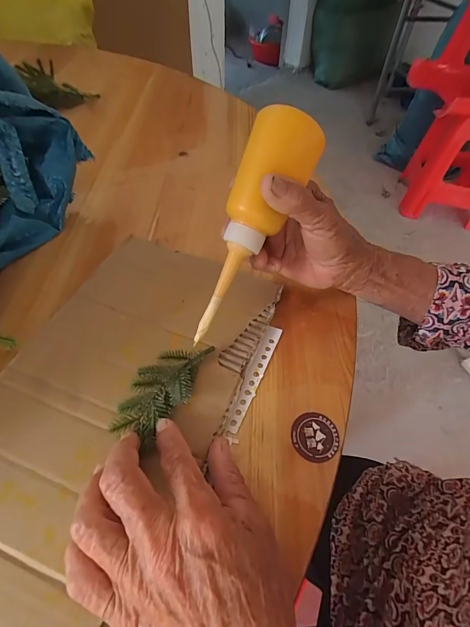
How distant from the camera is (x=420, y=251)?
1.421 metres

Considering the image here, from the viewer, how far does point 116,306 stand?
0.298 metres

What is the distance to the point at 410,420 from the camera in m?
0.982

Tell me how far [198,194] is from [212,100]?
10.60 inches

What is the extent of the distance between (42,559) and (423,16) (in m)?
2.000

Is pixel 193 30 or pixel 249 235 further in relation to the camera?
pixel 193 30

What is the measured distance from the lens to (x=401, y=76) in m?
1.561

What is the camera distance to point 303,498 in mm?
221

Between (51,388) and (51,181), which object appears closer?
(51,388)

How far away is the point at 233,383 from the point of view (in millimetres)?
262

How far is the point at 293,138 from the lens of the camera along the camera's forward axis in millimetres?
243

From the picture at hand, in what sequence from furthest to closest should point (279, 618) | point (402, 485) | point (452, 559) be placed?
point (402, 485), point (452, 559), point (279, 618)

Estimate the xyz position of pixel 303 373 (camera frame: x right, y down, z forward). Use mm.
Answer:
(56, 48, 271)

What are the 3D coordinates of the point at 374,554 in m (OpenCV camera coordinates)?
(0.146, 0.249, 0.352)

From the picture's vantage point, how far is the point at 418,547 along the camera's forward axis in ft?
1.029

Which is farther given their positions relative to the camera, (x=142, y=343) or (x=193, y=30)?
(x=193, y=30)

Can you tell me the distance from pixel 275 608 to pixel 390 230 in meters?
1.462

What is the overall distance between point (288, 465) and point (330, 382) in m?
0.071

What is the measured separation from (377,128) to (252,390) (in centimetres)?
189.5

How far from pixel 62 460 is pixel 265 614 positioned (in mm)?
150

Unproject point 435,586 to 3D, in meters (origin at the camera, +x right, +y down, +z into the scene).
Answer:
(0.154, 0.209, 0.259)

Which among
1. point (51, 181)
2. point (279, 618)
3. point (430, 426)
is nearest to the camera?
point (279, 618)

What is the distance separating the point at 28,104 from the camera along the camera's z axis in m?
0.302
